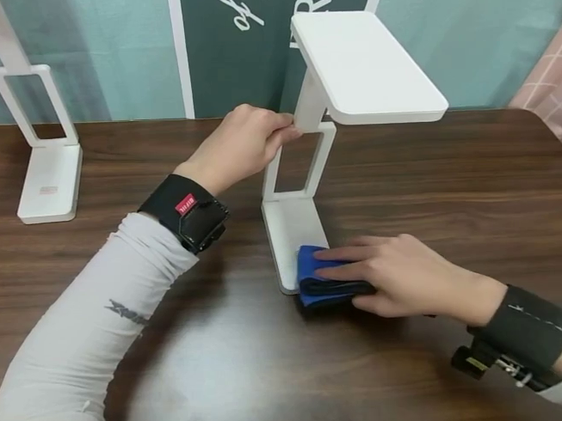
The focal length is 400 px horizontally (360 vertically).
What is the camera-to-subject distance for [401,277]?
39.1cm

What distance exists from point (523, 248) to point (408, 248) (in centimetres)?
25.9

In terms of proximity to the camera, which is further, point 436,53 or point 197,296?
point 436,53

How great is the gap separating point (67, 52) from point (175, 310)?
421 mm

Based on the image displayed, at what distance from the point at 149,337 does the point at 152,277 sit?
16.9cm

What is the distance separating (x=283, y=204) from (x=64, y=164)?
1.078 ft

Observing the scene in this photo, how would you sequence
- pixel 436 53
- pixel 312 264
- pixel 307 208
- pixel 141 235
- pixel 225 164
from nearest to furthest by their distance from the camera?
pixel 141 235 → pixel 225 164 → pixel 312 264 → pixel 307 208 → pixel 436 53

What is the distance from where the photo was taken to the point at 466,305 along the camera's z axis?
383 mm

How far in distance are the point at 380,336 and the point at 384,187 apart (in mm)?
241

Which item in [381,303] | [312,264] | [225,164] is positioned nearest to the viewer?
[225,164]

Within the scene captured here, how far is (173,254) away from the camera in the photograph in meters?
0.344

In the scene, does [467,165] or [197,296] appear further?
[467,165]

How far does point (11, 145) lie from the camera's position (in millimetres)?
585

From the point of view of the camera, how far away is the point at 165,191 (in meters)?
0.358

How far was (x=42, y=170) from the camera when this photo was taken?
0.531 metres

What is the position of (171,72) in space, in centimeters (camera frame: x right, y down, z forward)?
(-16.7, -23.5, 57.8)

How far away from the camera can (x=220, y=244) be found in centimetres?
54.6

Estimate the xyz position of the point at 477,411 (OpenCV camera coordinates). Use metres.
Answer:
(0.204, 0.234, 0.471)

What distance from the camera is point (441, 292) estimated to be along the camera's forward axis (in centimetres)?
38.5

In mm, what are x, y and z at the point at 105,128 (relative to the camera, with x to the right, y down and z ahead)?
(-308, -160, 656)

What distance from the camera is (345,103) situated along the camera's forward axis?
24.7cm

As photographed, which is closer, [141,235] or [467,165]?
[141,235]

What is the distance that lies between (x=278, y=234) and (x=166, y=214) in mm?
215
